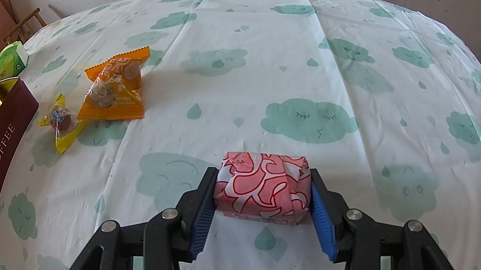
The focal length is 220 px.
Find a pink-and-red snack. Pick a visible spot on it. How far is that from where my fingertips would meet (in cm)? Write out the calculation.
Where the fingertips would meet: pixel (262, 175), depth ≈ 12.9 cm
Pink-and-red snack: pixel (265, 187), depth ≈ 9.7 cm
Forward = object depth - fingertip depth = 9.7 - 12.9 = -3.2 cm
Right of the fingertips ≈ 0.1 cm
Down from the fingertips ≈ -0.3 cm
Distance = √(forward² + right² + down²) = √((-3.2)² + 0.1² + (-0.3)²) = 3.2 cm
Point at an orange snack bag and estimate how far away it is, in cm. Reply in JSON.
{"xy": [114, 93], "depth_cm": 14.7}
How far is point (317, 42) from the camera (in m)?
0.23
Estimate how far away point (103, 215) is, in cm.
10.2
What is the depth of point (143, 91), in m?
0.17
